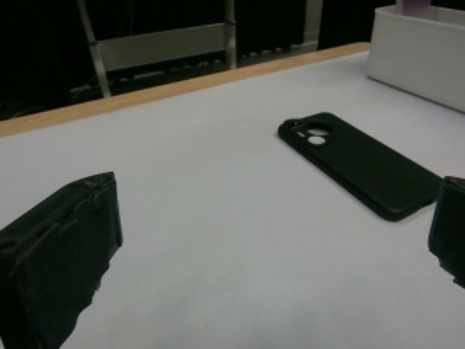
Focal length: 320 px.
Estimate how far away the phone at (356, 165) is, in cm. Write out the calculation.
Actual size ≈ 16.0 cm
Edges: (284, 123), (426, 206)
Size in the image = √((426 − 284)² + (206 − 123)²) = 164 px
Distance from the camera = focal length × actual size / size in the image = 320 × 16.0 / 164 = 31.2 cm
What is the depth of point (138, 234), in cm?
23.5
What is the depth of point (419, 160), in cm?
31.4
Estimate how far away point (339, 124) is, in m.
0.348
